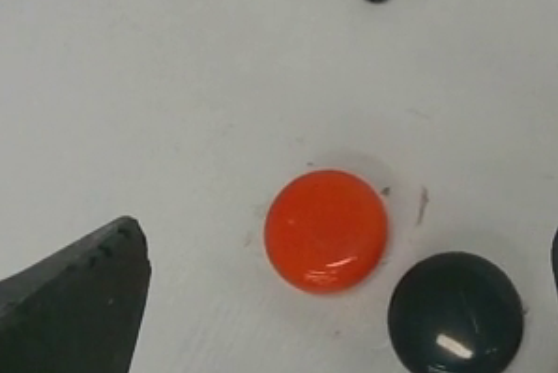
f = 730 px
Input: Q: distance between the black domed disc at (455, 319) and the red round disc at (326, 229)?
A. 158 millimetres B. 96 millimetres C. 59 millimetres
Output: C. 59 millimetres
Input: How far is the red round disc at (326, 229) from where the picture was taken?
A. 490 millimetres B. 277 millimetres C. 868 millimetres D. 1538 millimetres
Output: B. 277 millimetres
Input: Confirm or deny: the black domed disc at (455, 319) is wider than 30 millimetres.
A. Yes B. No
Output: A. Yes
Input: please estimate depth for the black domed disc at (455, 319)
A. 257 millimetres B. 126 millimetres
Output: A. 257 millimetres
